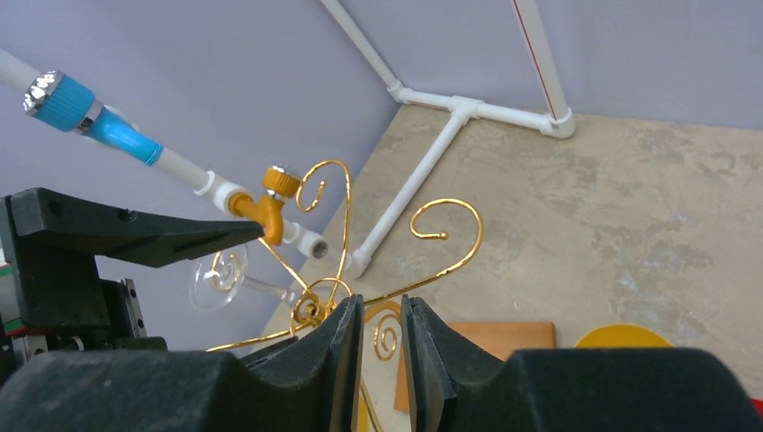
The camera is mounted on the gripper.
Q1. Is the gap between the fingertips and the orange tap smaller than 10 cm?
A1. No.

